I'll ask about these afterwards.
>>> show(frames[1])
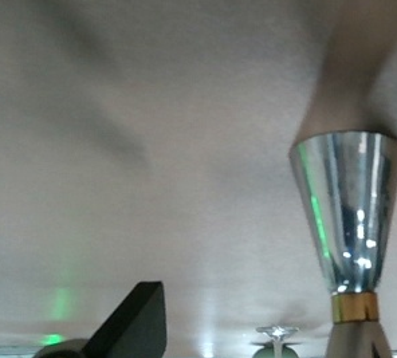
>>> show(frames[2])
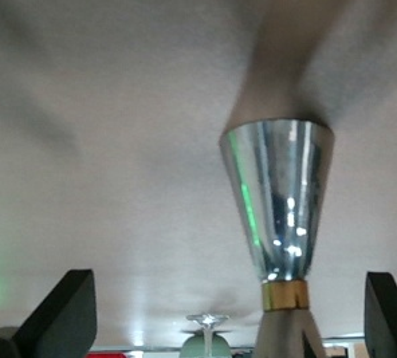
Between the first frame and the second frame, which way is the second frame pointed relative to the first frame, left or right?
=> Right.
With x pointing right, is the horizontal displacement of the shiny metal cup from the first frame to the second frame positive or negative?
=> Negative.
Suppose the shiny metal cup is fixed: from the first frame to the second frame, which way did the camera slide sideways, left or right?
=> Right.
